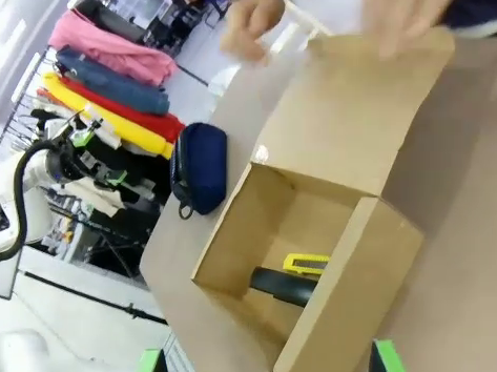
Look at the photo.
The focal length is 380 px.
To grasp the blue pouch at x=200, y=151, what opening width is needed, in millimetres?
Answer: 108 millimetres
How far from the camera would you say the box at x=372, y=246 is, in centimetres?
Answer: 31.6 centimetres
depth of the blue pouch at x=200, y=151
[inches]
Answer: 28.8 inches
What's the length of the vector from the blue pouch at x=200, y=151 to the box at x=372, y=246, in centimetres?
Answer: 50.4 centimetres
